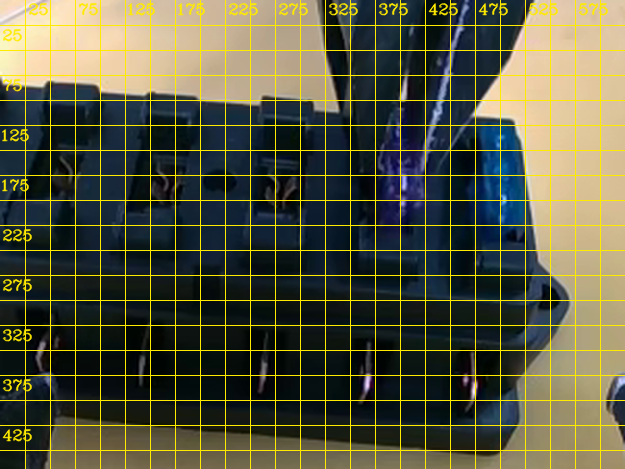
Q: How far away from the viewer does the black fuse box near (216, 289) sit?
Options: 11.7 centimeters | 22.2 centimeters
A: 11.7 centimeters
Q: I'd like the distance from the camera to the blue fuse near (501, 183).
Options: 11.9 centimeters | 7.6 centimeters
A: 11.9 centimeters
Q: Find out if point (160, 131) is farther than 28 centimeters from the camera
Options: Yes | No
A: No
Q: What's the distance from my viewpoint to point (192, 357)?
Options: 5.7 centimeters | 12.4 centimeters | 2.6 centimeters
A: 12.4 centimeters
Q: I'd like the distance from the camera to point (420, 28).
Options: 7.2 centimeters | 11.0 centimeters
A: 11.0 centimeters
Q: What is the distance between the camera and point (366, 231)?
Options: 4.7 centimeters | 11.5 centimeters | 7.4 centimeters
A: 11.5 centimeters
